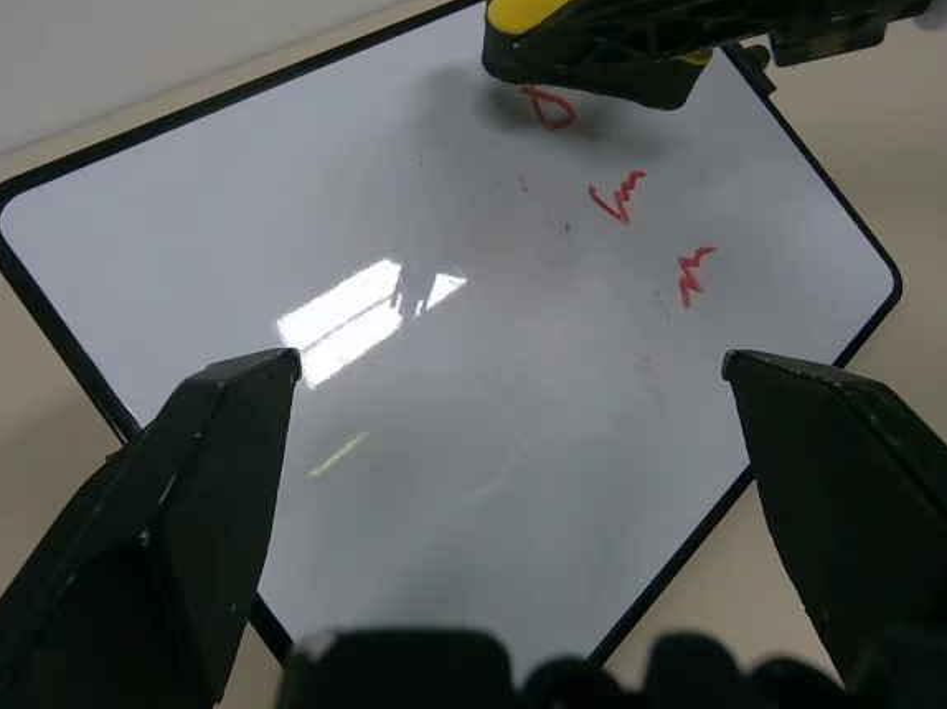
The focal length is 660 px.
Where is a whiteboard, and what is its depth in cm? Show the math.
Pixel: (515, 429)
Endpoints: (284, 74), (677, 552)
Span in pixels = sqrt((677 - 284)**2 + (552 - 74)**2) = 619 px
Actual span ~ 19.3 cm
Depth = focal length * actual span / span in pixels = 660 * 19.3 / 619 = 20.6 cm
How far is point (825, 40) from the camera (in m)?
0.164
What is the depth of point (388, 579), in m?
0.167
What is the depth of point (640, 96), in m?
0.188
